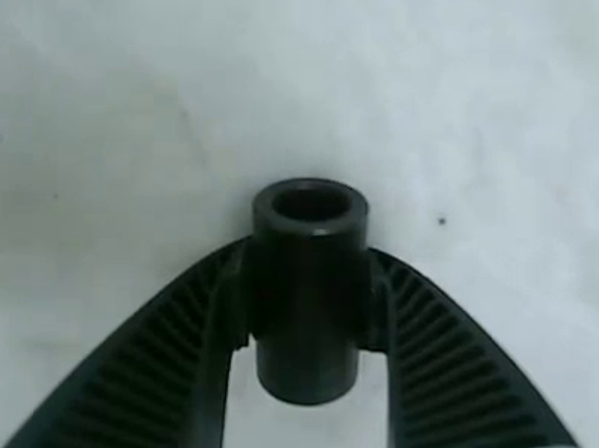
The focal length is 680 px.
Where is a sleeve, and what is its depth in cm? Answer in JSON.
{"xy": [310, 297], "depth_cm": 11.4}
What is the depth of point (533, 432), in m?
0.085
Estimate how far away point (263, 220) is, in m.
0.112
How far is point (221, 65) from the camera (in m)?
0.109
